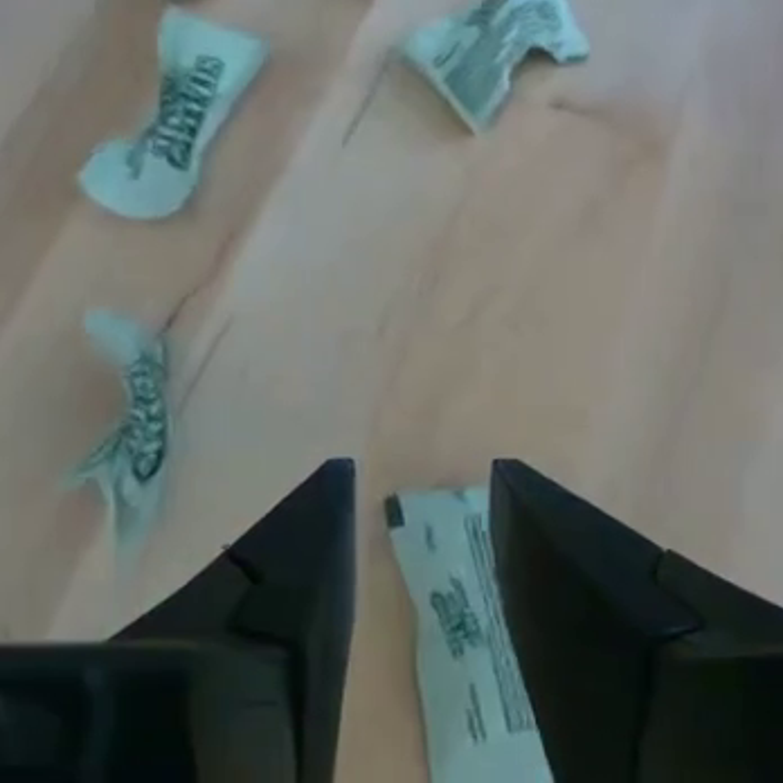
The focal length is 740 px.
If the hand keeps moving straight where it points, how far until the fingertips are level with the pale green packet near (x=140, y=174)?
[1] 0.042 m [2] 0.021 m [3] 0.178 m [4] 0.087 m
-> 4
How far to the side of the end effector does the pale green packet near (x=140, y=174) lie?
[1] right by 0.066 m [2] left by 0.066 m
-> 2
